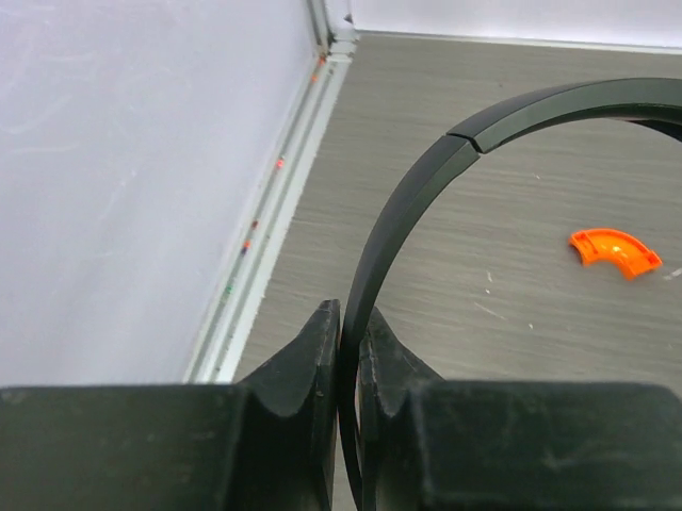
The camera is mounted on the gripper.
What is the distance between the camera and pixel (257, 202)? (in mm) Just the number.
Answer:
634
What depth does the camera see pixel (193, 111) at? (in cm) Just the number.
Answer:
49.0
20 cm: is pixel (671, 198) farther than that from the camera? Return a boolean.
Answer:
true
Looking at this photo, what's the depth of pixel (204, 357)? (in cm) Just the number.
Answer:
53.6
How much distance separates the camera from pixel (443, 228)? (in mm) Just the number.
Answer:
533
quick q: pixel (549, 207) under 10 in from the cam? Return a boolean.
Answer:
false
